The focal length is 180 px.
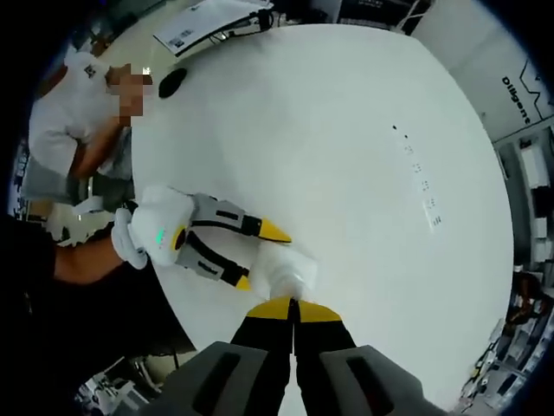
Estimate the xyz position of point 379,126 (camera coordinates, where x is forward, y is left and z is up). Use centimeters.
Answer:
(32.3, -20.2, 18.8)

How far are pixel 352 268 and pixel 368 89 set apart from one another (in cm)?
40.3

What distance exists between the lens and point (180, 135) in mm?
311

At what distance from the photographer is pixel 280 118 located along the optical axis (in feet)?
1.040

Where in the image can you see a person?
[82,113]

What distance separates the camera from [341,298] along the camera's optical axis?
29.2cm

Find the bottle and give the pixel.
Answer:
[281, 275]

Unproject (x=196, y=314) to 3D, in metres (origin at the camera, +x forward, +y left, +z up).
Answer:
(0.284, 0.170, -0.192)

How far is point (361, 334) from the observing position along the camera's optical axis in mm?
286

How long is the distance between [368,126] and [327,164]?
13.4 cm

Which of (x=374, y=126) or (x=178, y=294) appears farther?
(x=374, y=126)

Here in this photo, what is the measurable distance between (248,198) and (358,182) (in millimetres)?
197

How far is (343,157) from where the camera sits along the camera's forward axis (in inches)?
12.34

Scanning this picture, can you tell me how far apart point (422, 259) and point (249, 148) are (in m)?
0.416

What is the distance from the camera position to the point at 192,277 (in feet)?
0.951

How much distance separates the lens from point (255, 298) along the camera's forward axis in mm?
290

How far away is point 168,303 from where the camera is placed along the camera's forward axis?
11.57 inches

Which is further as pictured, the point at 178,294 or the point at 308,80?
the point at 308,80
